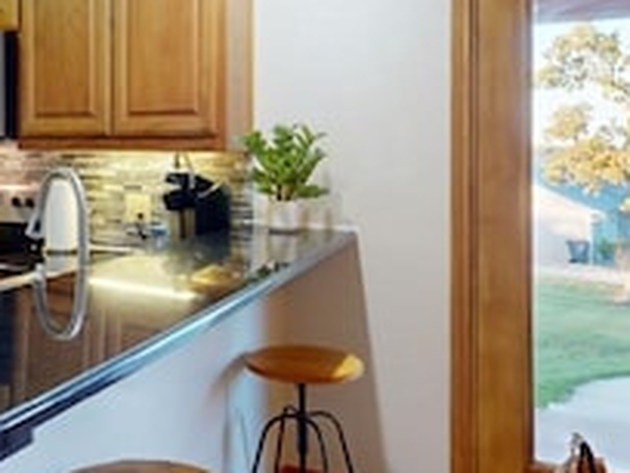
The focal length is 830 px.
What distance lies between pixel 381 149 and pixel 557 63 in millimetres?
632

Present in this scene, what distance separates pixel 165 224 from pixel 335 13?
1060 mm

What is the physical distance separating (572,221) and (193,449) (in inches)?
61.3

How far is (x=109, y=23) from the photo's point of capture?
10.4 ft

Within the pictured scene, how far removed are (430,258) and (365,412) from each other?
63 cm

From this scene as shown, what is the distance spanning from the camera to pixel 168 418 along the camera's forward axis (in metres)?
2.09

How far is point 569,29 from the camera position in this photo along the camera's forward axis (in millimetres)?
3056

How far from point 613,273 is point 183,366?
1.57 metres

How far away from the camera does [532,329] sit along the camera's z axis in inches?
123

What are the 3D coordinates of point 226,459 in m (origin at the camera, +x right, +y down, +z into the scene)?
(-0.29, 0.70, 2.60)

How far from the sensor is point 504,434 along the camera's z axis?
314 cm

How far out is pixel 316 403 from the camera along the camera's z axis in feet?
10.9

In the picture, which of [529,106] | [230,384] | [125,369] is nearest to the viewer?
[125,369]

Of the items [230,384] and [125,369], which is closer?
[125,369]

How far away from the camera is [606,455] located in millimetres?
3089

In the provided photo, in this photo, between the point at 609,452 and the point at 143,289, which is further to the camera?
the point at 609,452

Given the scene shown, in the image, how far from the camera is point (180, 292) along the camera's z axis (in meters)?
1.85

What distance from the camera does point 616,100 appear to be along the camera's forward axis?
3.02m

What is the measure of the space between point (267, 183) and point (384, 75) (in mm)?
581

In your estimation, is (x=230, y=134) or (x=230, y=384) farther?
(x=230, y=134)

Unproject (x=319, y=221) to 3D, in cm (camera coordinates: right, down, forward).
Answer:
(-1, -6, 327)

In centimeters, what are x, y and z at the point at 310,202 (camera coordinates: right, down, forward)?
(-5, -13, 326)

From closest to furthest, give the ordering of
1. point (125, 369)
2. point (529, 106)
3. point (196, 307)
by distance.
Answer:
point (125, 369), point (196, 307), point (529, 106)
